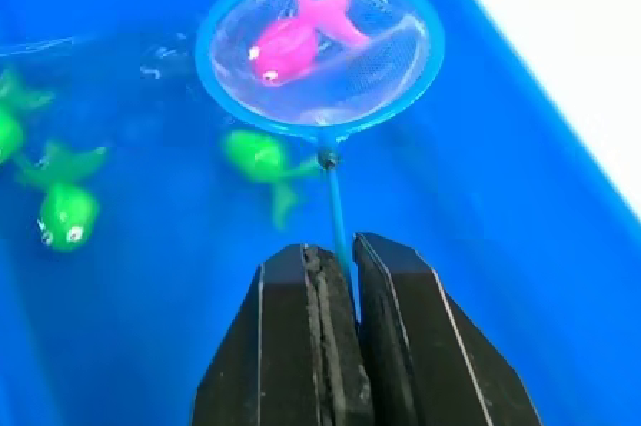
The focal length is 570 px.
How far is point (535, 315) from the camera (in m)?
0.201
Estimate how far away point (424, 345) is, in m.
0.064
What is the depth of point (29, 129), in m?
0.200
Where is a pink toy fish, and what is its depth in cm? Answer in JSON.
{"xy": [282, 55], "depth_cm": 16.9}
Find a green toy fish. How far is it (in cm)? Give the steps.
Pixel: (258, 155)
Edge pixels: (223, 147), (297, 193)
Apparent span = √((297 − 223)² + (193 − 147)²) = 87 px
Physical span ≈ 3.2 cm
Depth = focal length × physical span / apparent span = 570 × 3.2 / 87 = 21.0 cm
